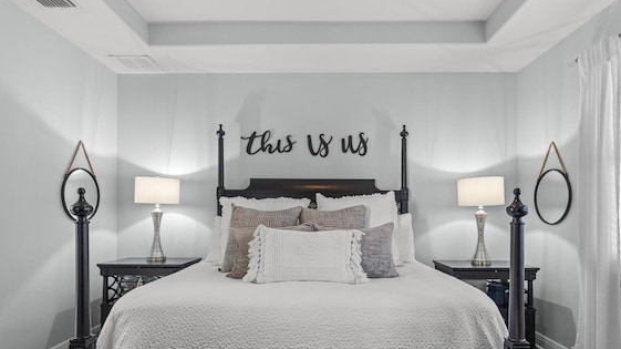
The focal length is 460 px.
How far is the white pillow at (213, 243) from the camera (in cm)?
360.9
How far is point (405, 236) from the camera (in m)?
3.668
